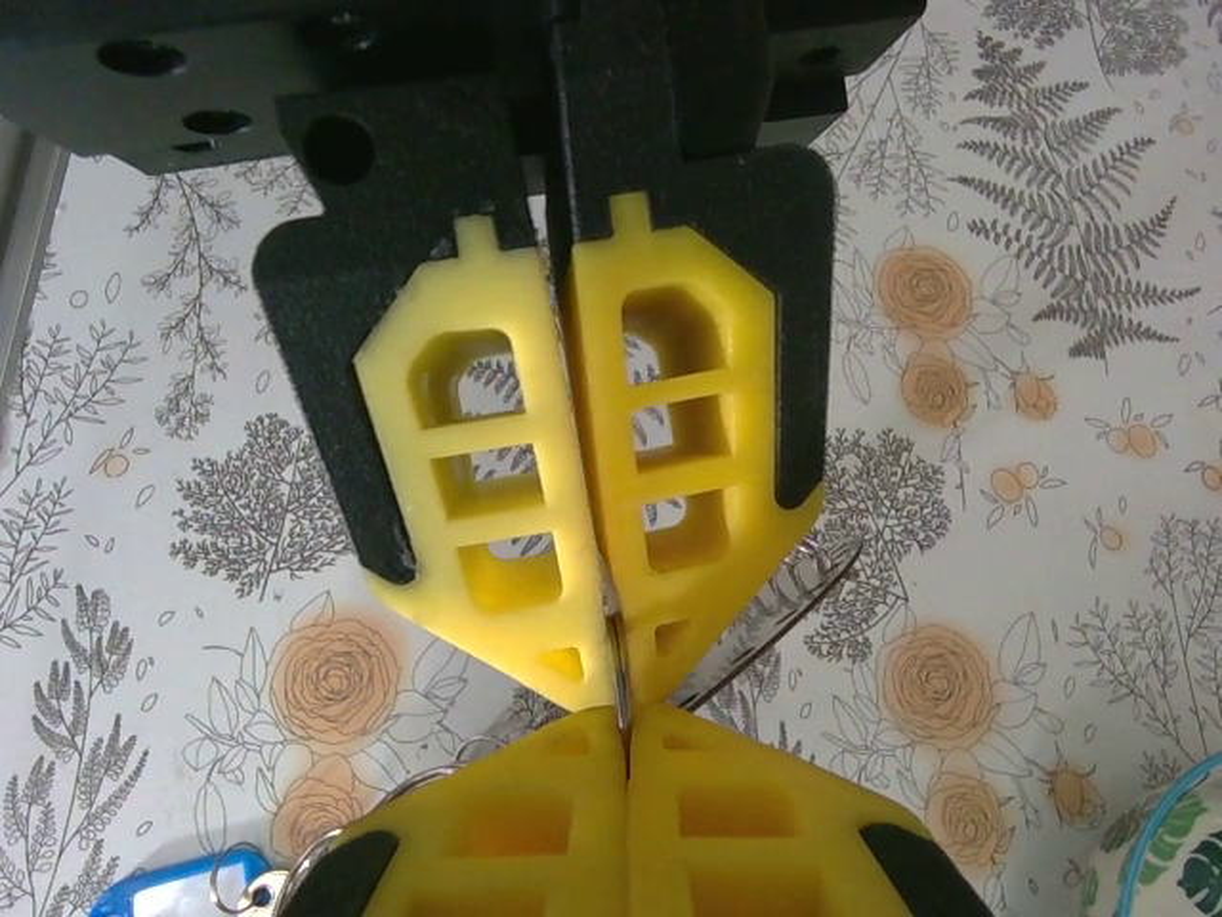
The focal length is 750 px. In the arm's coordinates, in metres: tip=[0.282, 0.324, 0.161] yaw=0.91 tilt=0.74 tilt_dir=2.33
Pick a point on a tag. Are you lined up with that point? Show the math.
Tag: at (176, 889)
Where the gripper would land, going straight down: (558, 706)
Gap right in the picture ≈ -0.107 m
Gap up in the picture ≈ -0.048 m
Picture right, in the arm's axes = (cos(yaw), sin(yaw)) = (cos(0.91), sin(0.91)) = (0.614, 0.790)
Picture up, in the arm's axes = (-sin(yaw), cos(yaw)) = (-0.790, 0.614)
Move = gap right × picture right + gap up × picture up = -0.107 × (0.614, 0.790) + (-0.048) × (-0.790, 0.614) = (-0.028, -0.114) m
Goal = tip + move = (0.282, 0.324) + (-0.028, -0.114) = (0.254, 0.210) m
Distance to move = √((-0.028)² + (-0.114)²) = 0.117 m
Lined up (within 0.02 m)? 0.117 ≥ 0.02, so no
